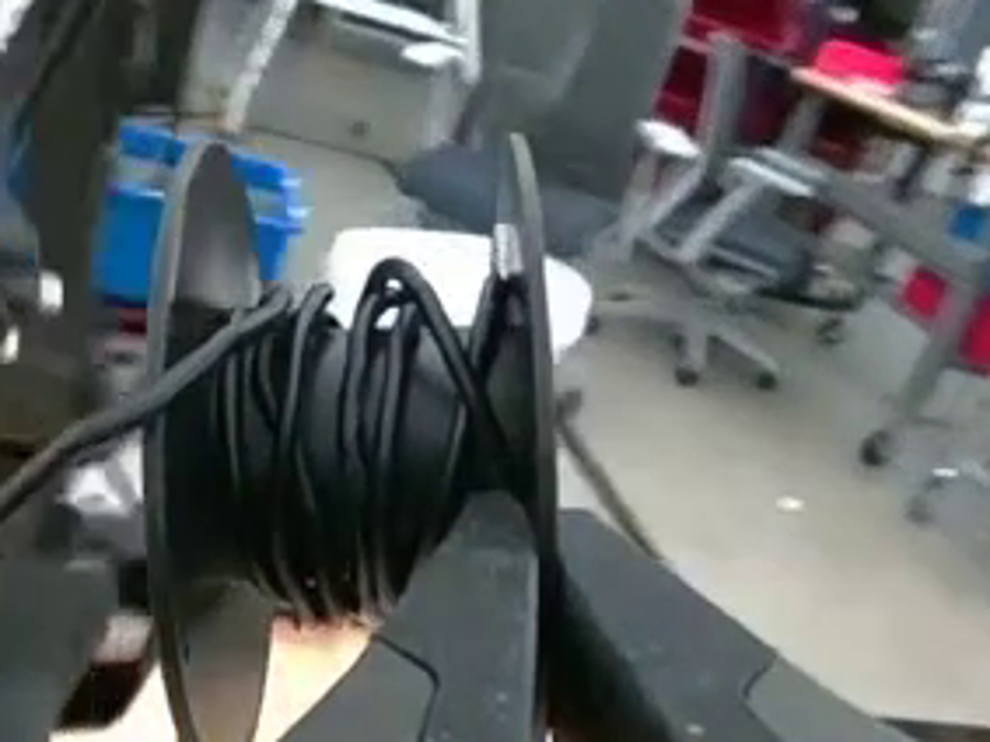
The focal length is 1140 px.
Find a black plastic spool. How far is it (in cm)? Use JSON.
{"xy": [222, 593], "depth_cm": 12.4}
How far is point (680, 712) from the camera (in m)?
0.07
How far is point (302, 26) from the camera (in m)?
4.86
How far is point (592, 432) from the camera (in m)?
2.98
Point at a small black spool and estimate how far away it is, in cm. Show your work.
Position in the image: (376, 442)
Edge pixels: (144, 465), (553, 456)
Size in pixels = sqrt((553 - 144)^2 + (465 - 456)^2) = 409 px
Real size: about 4.2 cm
Depth = focal length * real size / size in pixels = 1140 * 4.2 / 409 = 11.7 cm
